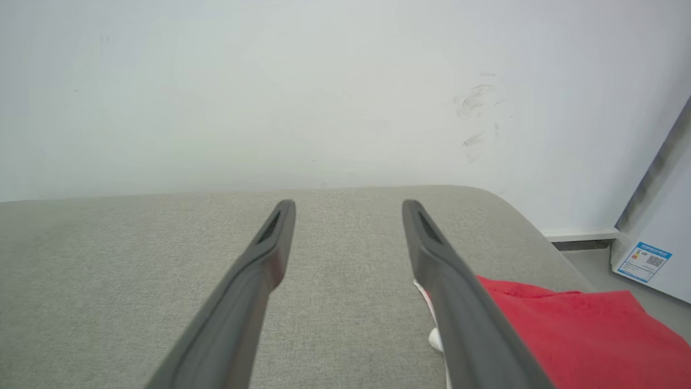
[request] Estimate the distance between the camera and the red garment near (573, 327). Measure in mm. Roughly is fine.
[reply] 215 mm.
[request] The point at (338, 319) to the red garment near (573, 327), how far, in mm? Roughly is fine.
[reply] 200 mm.
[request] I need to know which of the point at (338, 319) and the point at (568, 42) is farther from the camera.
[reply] The point at (568, 42).
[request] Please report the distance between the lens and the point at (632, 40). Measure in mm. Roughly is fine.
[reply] 517 mm.
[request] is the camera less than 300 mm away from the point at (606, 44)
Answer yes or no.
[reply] No.
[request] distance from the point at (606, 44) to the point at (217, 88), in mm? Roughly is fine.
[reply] 807 mm.
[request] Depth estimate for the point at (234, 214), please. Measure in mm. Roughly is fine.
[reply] 401 mm.
